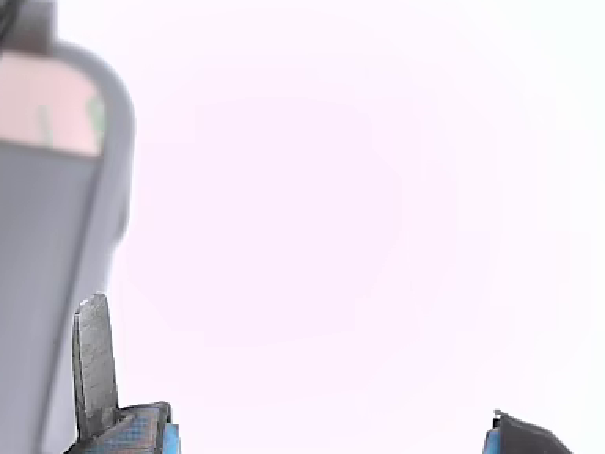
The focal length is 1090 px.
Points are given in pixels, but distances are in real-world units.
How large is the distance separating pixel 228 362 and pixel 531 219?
0.13 meters

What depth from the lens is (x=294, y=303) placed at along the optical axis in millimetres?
367

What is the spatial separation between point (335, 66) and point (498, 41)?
72 mm

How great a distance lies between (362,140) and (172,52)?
0.08m

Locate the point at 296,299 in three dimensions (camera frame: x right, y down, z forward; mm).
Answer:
(-2, 24, 368)

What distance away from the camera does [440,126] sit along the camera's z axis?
1.337 feet

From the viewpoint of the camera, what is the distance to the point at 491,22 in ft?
1.42

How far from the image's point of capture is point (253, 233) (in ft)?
1.23

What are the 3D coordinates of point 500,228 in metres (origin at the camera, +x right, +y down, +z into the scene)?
(0.073, 0.001, 0.393)

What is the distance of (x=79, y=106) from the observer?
0.32 meters

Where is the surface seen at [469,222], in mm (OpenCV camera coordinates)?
(61, -2, 392)

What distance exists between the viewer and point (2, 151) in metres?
0.31

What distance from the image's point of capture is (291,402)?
0.35 m

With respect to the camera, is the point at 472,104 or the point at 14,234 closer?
the point at 14,234

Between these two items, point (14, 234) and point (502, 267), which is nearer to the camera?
point (14, 234)

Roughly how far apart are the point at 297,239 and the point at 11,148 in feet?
0.36

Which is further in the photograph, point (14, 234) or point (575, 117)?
point (575, 117)

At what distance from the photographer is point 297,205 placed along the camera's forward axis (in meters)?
0.38

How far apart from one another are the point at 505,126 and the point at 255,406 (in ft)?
0.49

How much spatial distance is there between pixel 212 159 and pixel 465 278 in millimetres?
99

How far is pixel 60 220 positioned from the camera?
1.008ft
